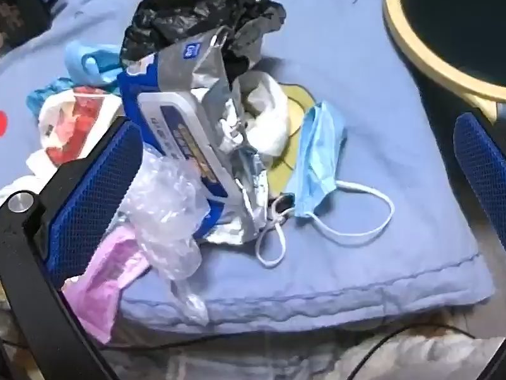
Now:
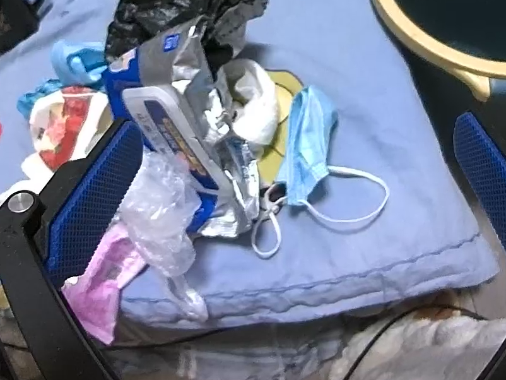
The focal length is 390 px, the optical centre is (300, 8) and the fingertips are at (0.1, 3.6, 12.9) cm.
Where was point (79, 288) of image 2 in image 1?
[80, 287]
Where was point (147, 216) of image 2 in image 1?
[157, 219]
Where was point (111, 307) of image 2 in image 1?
[110, 307]
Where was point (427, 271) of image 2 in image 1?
[428, 288]
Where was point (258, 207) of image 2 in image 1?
[265, 217]
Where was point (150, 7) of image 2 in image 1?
[169, 14]
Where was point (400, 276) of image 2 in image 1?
[401, 291]
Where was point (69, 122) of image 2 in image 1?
[79, 122]
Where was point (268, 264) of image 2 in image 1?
[271, 273]
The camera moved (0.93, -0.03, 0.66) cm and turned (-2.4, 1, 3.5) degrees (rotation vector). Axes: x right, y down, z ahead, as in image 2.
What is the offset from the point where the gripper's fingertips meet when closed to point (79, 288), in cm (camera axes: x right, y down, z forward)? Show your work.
Same point in image 1: (80, 287)
Lens distortion: too large to triangulate
Depth ≈ 19.3 cm
Right of the camera ≈ -16.0 cm
Down from the camera ≈ 20.2 cm
From the fingertips = (right, down, depth) − fingertips = (-16.0, 20.2, 19.3) − (0.1, 3.6, 12.9) = (-16.1, 16.6, 6.4) cm
If I closed now, would that point be between the fingertips? no
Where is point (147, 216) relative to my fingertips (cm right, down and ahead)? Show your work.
Same point in image 1: (157, 219)
Lens distortion: too large to triangulate
Depth ≈ 20.2 cm
Right of the camera ≈ -9.4 cm
Down from the camera ≈ 12.8 cm
From the fingertips = (right, down, depth) − fingertips = (-9.4, 12.8, 20.2) − (0.1, 3.6, 12.9) = (-9.5, 9.2, 7.3) cm
If I closed now, would that point be between the fingertips? no
